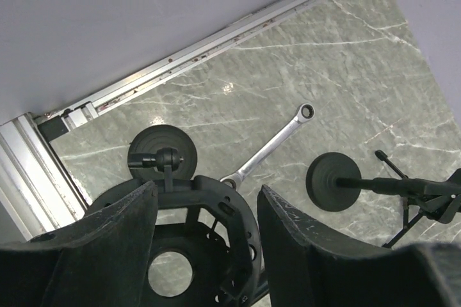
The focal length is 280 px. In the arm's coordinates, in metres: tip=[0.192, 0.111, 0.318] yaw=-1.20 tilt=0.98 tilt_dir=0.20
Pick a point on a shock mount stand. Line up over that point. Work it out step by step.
Shock mount stand: pixel (234, 224)
Going straight down, the gripper lands at: (202, 186)
Offset right in the picture ≈ 0.018 m
Offset up in the picture ≈ -0.022 m
Picture right, in the arm's axes = (cos(yaw), sin(yaw)) = (cos(-1.20), sin(-1.20)) = (0.362, -0.932)
Picture up, in the arm's axes = (-sin(yaw), cos(yaw)) = (0.932, 0.362)
Move = offset right · picture right + offset up · picture up = 0.018 · (0.362, -0.932) + (-0.022) · (0.932, 0.362) = (-0.014, -0.025) m
Target = tip + move = (0.192, 0.111) + (-0.014, -0.025) = (0.178, 0.086) m
Distance to move = √((-0.014)² + (-0.025)²) = 0.029 m
Lined up to begin with (within 0.02 m)? 0.029 ≥ 0.02, so no
